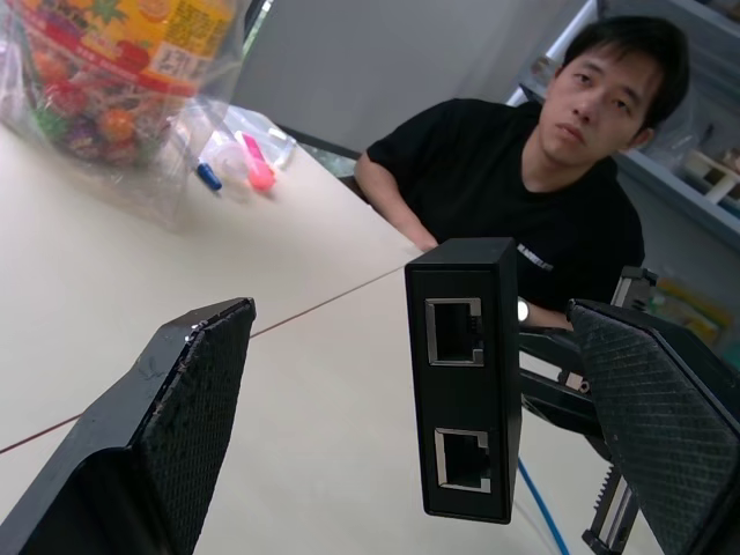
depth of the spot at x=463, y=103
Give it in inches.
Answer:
35.4 in.
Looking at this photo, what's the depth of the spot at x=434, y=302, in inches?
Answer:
3.8 in.
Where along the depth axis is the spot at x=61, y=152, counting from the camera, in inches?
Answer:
13.5 in.
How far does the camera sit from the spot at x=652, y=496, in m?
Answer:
0.074 m.
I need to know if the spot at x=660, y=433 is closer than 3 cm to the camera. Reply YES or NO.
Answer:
NO.
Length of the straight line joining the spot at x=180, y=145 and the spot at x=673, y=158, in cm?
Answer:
141.4 cm.
